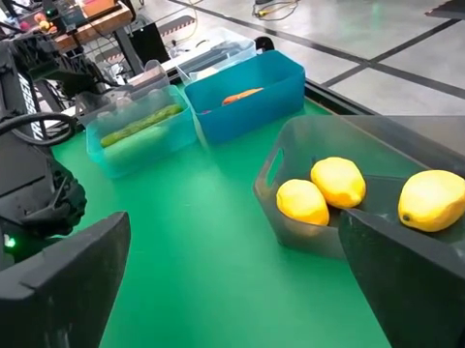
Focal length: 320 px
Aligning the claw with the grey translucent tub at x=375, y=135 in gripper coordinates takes 7.4 inches to the right and 1.1 inches down.
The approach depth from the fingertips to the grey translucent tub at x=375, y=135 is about 10.1 inches.
